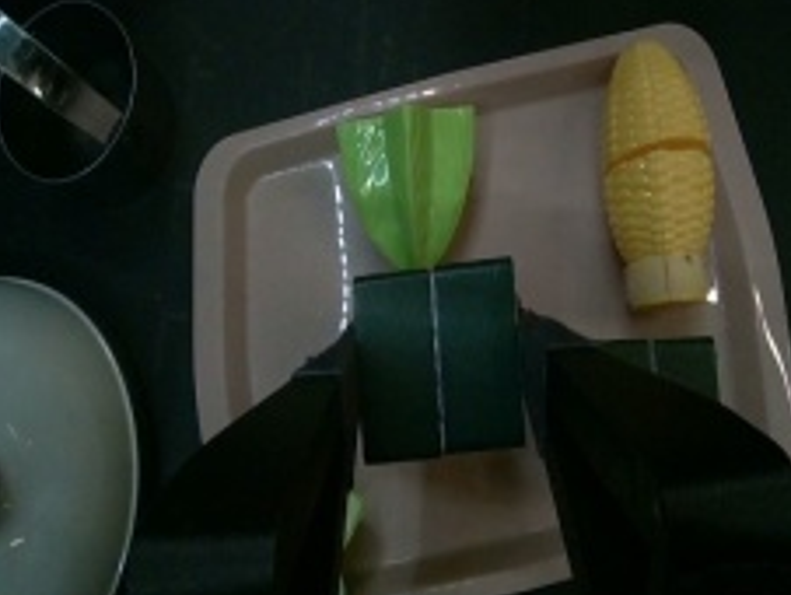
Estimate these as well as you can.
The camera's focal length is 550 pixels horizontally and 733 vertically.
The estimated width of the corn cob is 4 cm.
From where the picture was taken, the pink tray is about 25 cm away.
